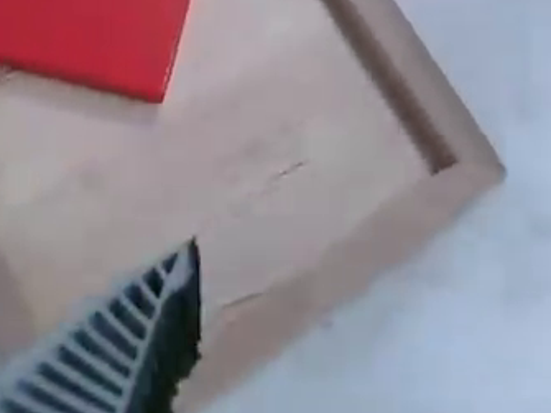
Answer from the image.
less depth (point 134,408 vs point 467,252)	Point 134,408.
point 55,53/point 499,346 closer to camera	Point 55,53.
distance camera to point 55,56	15 cm.
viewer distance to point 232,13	17 cm.
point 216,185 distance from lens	17 cm.
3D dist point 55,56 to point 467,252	11 cm.
